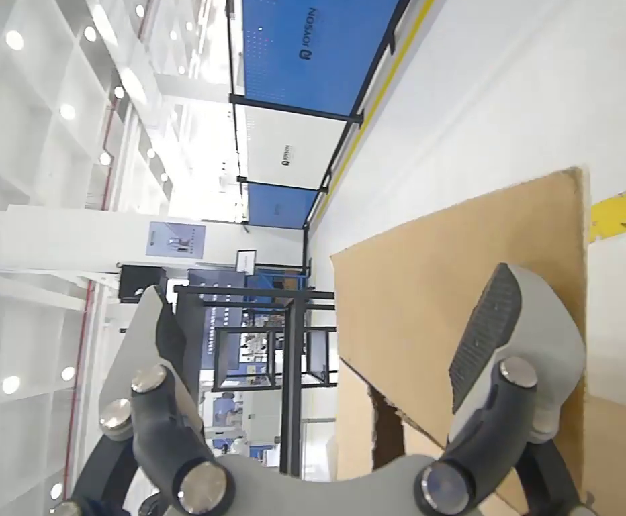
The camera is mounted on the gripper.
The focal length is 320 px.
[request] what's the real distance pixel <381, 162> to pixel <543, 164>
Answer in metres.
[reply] about 1.374 m
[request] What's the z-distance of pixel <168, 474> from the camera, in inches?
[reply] about 2.6 in
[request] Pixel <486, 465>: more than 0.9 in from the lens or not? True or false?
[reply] true
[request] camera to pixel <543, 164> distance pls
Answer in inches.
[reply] about 37.6 in
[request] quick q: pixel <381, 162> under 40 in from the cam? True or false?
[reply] false
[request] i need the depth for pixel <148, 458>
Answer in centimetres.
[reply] about 6.9 cm
